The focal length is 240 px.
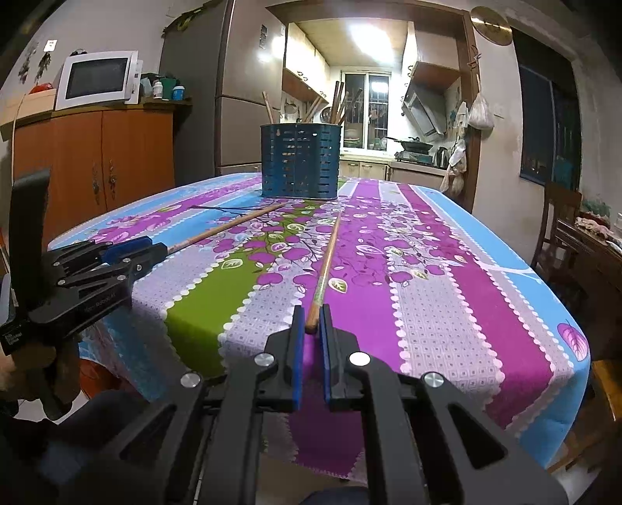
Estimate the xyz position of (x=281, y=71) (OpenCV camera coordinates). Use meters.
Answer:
(-0.202, -1.207, 1.194)

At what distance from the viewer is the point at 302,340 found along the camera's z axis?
0.096m

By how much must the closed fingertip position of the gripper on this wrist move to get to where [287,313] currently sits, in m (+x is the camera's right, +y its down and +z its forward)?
(-0.016, -0.002, 0.011)

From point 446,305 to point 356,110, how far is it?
390.4cm

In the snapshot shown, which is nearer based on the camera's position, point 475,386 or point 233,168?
point 475,386

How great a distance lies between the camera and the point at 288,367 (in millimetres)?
76

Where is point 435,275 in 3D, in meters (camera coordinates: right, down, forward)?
(0.106, 0.016, 0.186)

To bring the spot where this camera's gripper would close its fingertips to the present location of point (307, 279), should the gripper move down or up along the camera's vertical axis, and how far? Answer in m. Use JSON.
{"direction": "up", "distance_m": 0.020}

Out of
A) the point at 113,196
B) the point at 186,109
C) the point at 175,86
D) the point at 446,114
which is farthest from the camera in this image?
the point at 446,114

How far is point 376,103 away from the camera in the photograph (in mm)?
3093

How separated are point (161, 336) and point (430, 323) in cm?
18.0

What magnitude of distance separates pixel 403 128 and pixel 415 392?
376.5 cm

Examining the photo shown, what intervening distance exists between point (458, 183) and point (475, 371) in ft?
5.302

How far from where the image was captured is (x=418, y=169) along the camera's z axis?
5.134ft

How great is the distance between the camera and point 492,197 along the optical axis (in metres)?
1.220

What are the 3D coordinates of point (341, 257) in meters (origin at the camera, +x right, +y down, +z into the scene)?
(0.026, 0.000, 0.213)

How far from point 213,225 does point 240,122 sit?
995 millimetres

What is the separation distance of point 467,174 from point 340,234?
59.31 inches

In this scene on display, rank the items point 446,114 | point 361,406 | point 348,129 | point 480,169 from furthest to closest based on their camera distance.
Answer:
point 348,129 → point 446,114 → point 480,169 → point 361,406

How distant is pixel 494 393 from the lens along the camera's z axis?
83mm

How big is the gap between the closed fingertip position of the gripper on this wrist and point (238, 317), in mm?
45

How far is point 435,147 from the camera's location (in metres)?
2.135

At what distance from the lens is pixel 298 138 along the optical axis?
14.95 inches

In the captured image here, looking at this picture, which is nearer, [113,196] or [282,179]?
[282,179]

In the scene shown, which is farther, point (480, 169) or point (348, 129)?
point (348, 129)

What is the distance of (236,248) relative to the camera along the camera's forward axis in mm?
226

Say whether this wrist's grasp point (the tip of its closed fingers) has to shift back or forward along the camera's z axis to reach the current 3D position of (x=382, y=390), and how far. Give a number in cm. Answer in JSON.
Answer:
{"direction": "back", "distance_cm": 6.7}
